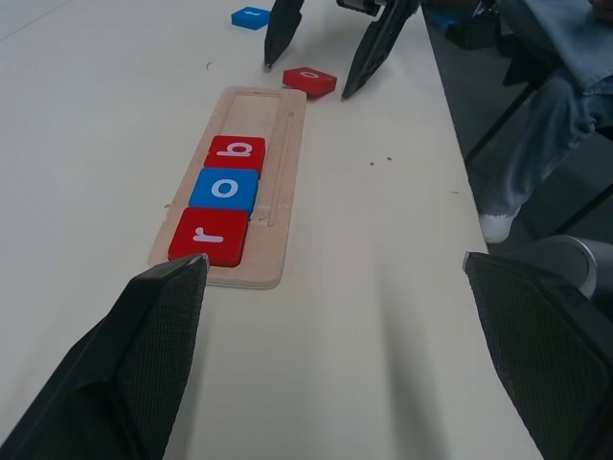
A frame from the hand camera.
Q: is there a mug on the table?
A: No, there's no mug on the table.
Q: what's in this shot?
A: A white table with a wooden tray holding red and blue letter blocks, more blocks near another gripper at the far end, and a seated person's jeans-clad leg off to the right.
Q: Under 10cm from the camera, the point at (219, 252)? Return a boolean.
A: False
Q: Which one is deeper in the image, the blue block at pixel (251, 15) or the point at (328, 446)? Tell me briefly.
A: The more distant is the blue block at pixel (251, 15).
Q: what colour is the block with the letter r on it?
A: red
